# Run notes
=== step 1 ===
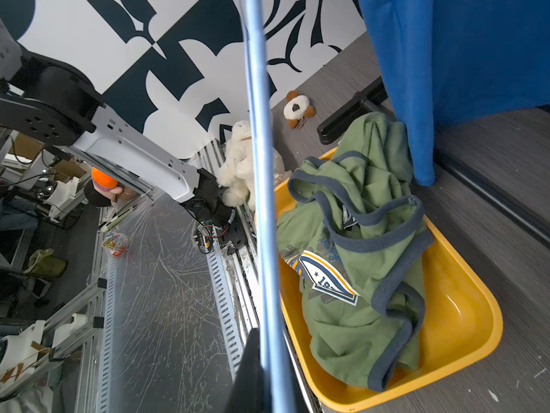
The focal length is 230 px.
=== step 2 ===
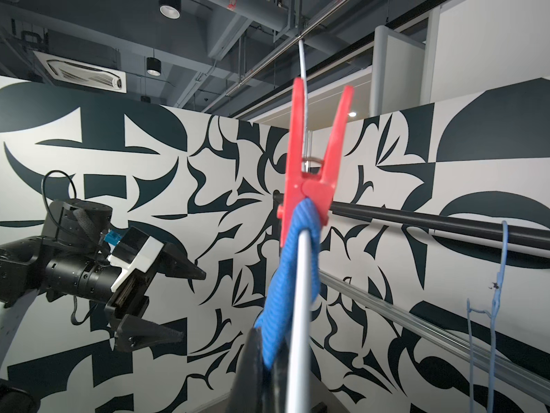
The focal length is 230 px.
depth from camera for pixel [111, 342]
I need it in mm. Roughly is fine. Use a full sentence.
In this image, the depth of pixel [111, 342] is roughly 672 mm.
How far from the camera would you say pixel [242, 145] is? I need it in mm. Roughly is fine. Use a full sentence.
Relative to the camera, pixel [242, 145] sits at a depth of 815 mm.
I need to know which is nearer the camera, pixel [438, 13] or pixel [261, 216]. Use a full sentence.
Looking at pixel [438, 13] and pixel [261, 216], what sits nearer the lens is pixel [438, 13].
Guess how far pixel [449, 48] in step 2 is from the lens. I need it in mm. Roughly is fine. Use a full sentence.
Along the camera's viewing axis, pixel [449, 48] in step 2 is 600 mm out.
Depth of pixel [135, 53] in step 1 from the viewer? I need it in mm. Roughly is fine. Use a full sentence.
The z-distance from the camera to pixel [135, 53] in step 1 is 561 mm.
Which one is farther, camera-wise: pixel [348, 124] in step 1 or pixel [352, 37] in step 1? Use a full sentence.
Between pixel [352, 37] in step 1 and pixel [348, 124] in step 1, the one that lies farther from the camera is pixel [352, 37] in step 1.
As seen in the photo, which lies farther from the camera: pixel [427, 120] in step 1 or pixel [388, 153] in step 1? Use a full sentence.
Between pixel [388, 153] in step 1 and pixel [427, 120] in step 1, the one that lies farther from the camera is pixel [388, 153] in step 1.
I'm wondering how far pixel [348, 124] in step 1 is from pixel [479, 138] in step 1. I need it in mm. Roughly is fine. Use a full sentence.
The segment joining pixel [479, 138] in step 1 and pixel [348, 124] in step 1 has a length of 238 mm.
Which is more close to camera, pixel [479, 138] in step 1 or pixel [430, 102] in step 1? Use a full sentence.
Between pixel [479, 138] in step 1 and pixel [430, 102] in step 1, the one closer to the camera is pixel [430, 102] in step 1.
